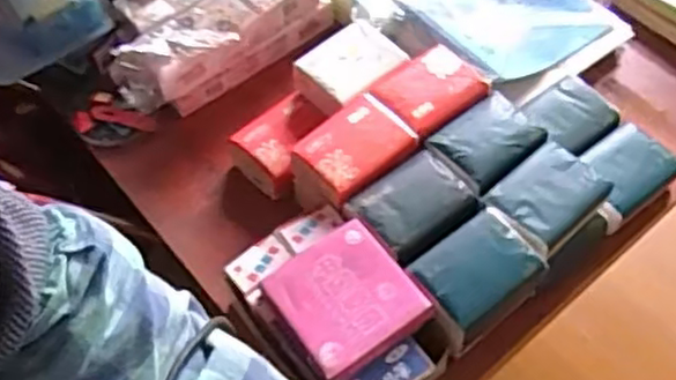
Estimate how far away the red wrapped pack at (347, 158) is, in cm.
91.3
